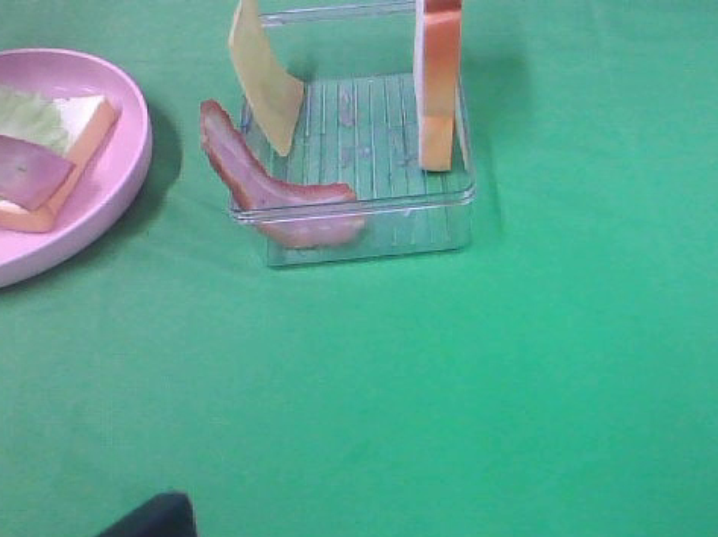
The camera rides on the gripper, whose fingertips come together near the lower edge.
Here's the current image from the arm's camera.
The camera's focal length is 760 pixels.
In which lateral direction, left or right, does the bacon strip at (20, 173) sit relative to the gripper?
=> Horizontally, the bacon strip at (20, 173) is offset from the gripper to the left.
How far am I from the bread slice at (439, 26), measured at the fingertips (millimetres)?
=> The bread slice at (439, 26) lies roughly 343 millimetres from the fingertips.
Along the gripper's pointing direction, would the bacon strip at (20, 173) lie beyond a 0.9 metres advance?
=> No.
